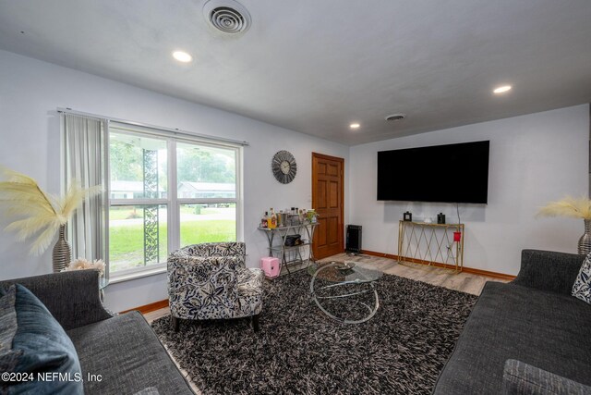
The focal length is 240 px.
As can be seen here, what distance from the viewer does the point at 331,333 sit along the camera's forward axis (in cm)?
218

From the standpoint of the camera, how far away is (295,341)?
204 centimetres

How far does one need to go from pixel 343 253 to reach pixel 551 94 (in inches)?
156

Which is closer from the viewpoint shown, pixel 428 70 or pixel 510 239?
pixel 428 70

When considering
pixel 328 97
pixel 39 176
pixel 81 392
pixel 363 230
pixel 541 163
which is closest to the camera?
pixel 81 392

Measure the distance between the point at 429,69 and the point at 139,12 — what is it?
2.32 m

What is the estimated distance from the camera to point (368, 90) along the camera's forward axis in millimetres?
2611

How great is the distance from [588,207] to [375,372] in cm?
284

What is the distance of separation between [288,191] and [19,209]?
10.2ft

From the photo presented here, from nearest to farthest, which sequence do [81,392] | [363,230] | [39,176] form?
[81,392]
[39,176]
[363,230]

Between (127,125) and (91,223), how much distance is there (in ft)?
3.46

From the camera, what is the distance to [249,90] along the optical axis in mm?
2609

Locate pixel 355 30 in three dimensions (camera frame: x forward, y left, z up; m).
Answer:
(1.67, -0.42, 1.17)

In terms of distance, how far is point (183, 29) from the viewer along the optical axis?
1.65 meters

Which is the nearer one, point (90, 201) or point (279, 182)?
point (90, 201)

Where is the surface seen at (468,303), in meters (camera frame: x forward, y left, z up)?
(2.74, -1.99, -1.22)

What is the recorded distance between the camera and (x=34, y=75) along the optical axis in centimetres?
204

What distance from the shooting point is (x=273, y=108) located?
125 inches

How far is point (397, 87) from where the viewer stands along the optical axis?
8.36 feet

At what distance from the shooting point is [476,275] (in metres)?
3.84

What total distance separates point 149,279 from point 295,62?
275cm

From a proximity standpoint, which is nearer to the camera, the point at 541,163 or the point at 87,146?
the point at 87,146

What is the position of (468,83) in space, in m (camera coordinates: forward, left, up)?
(2.46, -1.78, 1.17)
